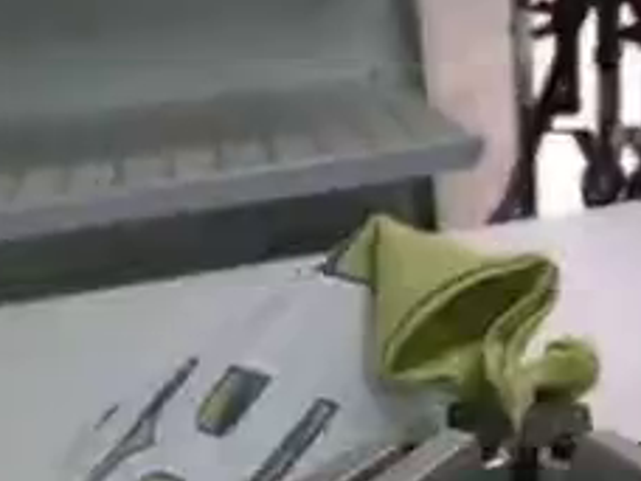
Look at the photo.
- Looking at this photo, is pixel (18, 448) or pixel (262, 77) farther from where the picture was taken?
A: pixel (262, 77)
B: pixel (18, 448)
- A
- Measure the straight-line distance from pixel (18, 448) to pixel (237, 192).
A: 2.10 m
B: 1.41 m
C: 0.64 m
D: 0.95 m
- C
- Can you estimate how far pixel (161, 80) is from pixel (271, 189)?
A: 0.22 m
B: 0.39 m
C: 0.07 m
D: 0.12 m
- B
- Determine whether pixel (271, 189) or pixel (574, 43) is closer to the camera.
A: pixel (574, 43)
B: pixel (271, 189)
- B
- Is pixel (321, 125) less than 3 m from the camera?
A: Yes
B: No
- A
